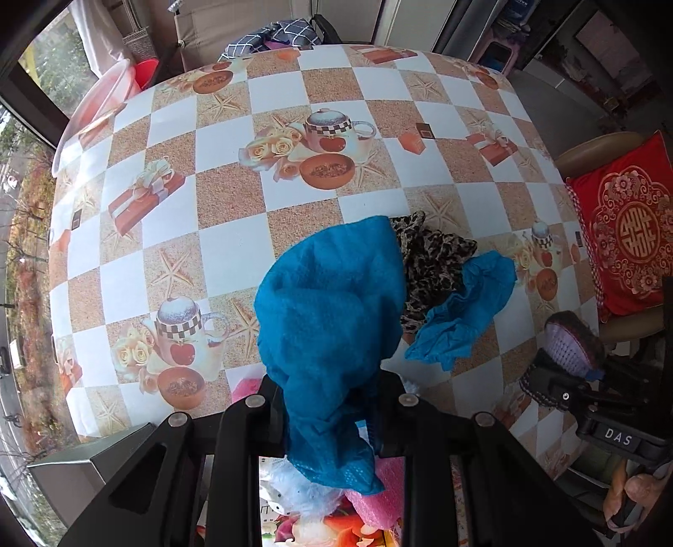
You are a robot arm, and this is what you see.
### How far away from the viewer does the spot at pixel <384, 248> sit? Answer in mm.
approximately 85 mm

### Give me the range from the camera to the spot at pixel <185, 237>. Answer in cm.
approximately 21.0 cm

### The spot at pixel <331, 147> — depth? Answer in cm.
approximately 23.3 cm

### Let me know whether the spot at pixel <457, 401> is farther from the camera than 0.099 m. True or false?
true

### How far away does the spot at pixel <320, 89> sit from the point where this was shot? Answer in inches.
approximately 9.4 in

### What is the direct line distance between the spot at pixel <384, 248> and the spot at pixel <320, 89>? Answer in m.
approximately 0.269 m

